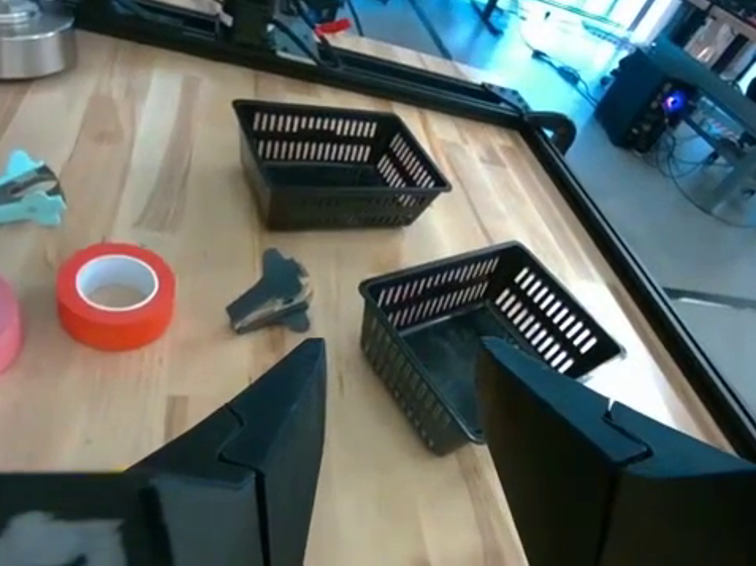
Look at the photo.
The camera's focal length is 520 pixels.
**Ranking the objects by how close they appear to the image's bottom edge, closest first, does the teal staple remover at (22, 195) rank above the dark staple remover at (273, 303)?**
No.

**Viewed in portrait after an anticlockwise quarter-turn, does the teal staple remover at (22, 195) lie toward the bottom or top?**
Bottom.

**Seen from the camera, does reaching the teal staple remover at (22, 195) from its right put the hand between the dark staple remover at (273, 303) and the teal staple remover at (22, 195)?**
Yes.

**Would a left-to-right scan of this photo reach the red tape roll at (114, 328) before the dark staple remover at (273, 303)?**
Yes.

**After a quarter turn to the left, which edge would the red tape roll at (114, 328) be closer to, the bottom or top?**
Bottom.

